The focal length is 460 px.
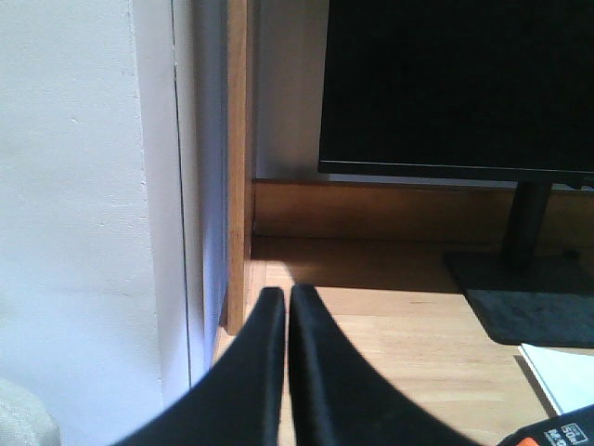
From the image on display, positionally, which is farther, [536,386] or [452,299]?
[452,299]

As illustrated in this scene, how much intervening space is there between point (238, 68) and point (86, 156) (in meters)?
0.134

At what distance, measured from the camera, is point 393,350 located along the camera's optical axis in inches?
17.17

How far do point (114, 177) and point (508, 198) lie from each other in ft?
1.666

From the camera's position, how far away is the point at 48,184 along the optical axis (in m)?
0.357

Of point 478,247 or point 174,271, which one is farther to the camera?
point 478,247

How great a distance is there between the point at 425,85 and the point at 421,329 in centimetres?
24.0

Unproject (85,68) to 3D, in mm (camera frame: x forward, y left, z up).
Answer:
(321, 138, 95)

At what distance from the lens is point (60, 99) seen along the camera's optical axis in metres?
0.333

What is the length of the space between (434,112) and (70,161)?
31.3 cm

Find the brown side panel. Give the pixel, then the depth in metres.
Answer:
[238, 157], 0.385 metres

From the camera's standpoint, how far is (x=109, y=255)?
1.264 ft

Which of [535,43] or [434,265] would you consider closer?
[535,43]

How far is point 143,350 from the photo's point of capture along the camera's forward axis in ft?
1.398

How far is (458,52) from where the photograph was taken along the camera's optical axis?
0.405m

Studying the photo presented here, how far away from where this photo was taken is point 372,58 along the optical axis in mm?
408

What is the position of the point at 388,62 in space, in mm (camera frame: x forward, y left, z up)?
(409, -92, 126)

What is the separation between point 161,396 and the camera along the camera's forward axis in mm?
450
